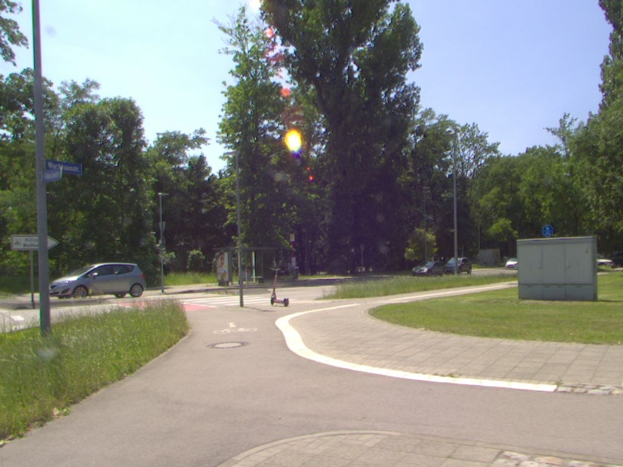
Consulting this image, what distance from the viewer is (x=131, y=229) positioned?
4005cm

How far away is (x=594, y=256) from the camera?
14.7m

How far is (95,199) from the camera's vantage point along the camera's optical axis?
131 feet

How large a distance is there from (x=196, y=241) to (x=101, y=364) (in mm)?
49899

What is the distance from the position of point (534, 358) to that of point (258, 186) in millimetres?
42094

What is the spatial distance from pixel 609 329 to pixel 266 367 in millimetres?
5730

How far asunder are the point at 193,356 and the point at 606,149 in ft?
65.4

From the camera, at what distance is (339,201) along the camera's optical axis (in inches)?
2086

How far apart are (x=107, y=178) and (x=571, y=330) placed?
3365 centimetres

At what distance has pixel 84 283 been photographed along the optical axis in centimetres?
2528

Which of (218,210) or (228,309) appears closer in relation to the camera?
(228,309)

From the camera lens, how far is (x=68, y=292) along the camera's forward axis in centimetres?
2493

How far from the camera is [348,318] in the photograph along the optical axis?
13.2m

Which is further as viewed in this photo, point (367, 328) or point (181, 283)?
point (181, 283)

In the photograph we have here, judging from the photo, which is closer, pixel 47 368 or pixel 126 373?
pixel 47 368

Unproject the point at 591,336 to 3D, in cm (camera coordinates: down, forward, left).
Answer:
(154, 859, -434)

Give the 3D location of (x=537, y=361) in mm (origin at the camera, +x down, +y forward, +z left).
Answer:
(1565, 7050, -2876)

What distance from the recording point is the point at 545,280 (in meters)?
15.4

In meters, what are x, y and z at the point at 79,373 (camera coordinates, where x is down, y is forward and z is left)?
(1.51, 6.39, 2.59)

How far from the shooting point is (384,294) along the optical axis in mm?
22673

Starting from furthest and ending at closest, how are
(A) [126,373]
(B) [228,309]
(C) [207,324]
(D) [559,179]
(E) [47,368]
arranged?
1. (D) [559,179]
2. (B) [228,309]
3. (C) [207,324]
4. (A) [126,373]
5. (E) [47,368]

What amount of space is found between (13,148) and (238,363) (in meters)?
39.1

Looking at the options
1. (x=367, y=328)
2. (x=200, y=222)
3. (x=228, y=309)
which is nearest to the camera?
(x=367, y=328)
